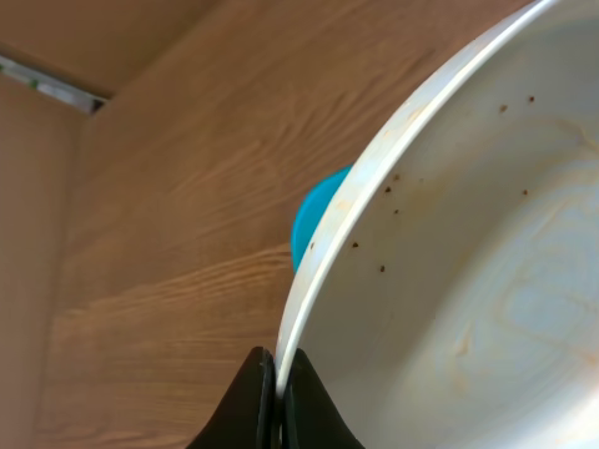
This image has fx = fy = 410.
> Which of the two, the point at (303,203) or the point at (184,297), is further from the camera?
The point at (184,297) is deeper.
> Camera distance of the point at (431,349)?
Estimated at 0.127 m.
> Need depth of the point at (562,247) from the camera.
It's about 0.129 m away.
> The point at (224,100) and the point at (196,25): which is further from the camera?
The point at (196,25) is deeper.
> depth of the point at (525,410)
That's 0.152 m.
